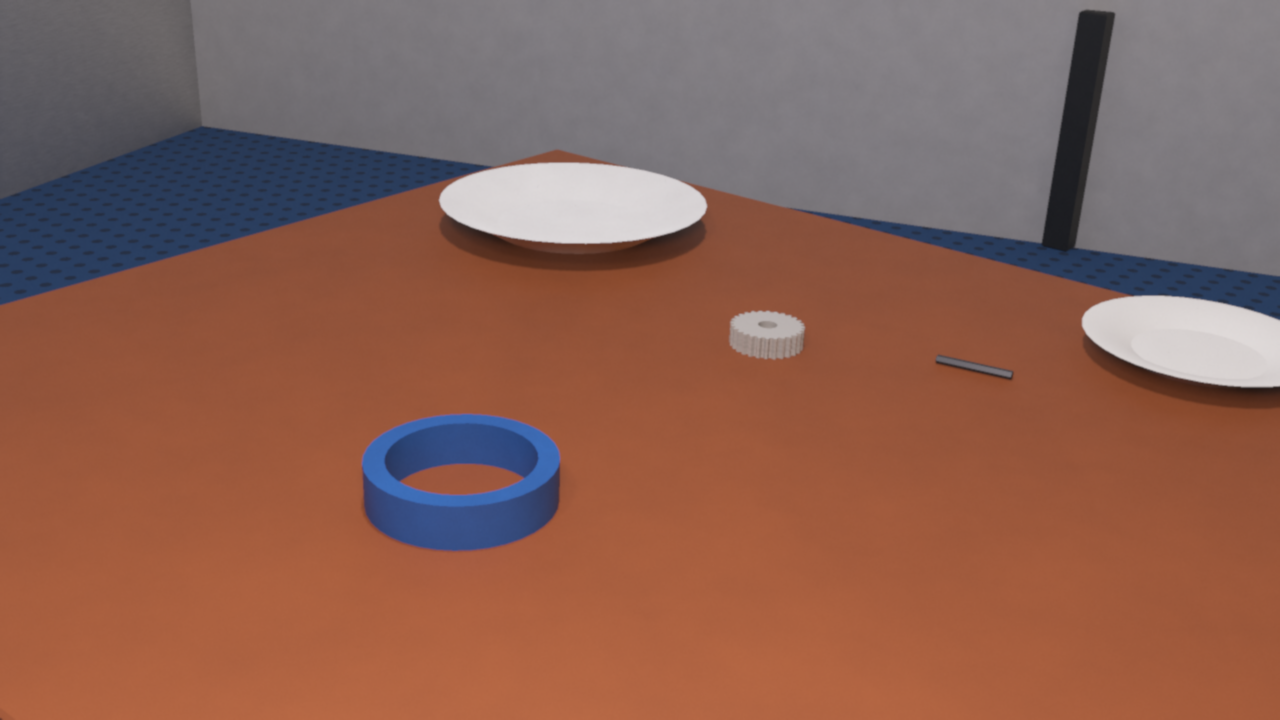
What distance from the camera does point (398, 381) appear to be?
82.2cm

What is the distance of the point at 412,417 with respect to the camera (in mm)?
779

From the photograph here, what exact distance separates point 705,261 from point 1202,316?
350 mm

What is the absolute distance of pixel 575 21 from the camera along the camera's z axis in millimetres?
3393

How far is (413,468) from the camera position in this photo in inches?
28.25

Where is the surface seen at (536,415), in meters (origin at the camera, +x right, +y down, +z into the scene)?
(-0.059, 0.032, 0.787)

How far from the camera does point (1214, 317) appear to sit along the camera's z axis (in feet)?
3.08

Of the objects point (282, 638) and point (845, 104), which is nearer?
point (282, 638)

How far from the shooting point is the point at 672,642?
1.940 ft

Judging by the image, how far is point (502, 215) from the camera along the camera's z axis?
1.11 metres

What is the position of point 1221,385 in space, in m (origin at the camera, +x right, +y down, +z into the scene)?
(0.359, 0.016, 0.852)

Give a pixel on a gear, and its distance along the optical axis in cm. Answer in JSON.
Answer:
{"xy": [767, 334], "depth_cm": 87.3}

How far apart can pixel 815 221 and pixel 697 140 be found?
7.564ft

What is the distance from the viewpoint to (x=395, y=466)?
0.70m

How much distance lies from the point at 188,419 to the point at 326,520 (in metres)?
0.14

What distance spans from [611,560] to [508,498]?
57mm

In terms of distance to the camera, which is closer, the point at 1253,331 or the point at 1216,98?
the point at 1253,331

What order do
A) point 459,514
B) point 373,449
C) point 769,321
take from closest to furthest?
point 459,514 → point 373,449 → point 769,321
